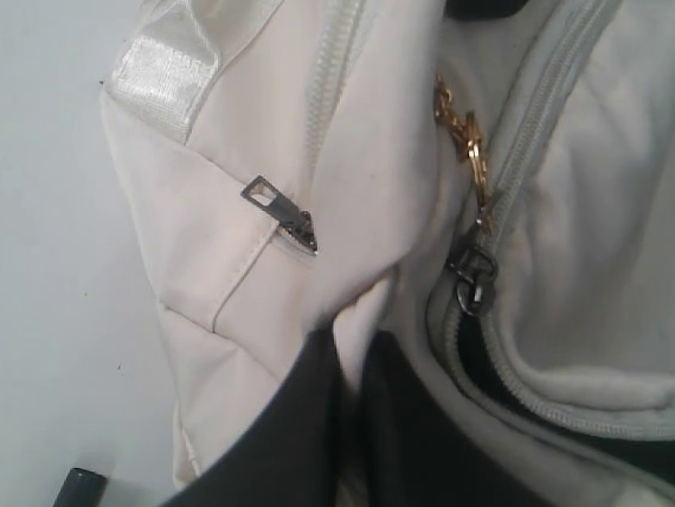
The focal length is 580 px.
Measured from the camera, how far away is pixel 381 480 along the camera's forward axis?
70 millimetres

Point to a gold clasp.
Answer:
[462, 133]

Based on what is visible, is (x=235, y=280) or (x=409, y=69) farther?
(x=235, y=280)

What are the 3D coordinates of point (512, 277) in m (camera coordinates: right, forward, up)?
(0.045, 0.152, -0.006)

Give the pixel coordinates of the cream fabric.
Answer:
(355,318)

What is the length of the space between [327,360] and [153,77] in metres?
0.18

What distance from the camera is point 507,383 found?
0.496 feet

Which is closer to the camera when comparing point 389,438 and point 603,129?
point 389,438

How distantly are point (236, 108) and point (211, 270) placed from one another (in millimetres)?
65

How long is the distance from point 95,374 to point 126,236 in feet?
0.17

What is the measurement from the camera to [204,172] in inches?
8.79

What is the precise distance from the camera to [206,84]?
231 mm

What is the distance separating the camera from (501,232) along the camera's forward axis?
0.15 meters

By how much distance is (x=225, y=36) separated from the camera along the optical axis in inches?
9.39

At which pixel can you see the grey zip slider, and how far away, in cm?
[474, 274], 14.5 cm

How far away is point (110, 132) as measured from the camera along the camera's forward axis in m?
0.23

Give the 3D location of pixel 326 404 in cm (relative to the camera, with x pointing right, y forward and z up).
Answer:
(-0.2, 8.8, -2.2)

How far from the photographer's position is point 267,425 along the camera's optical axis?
8.3 centimetres

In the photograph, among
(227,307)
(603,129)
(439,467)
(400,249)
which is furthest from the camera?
(227,307)

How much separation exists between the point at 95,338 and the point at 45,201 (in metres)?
0.05
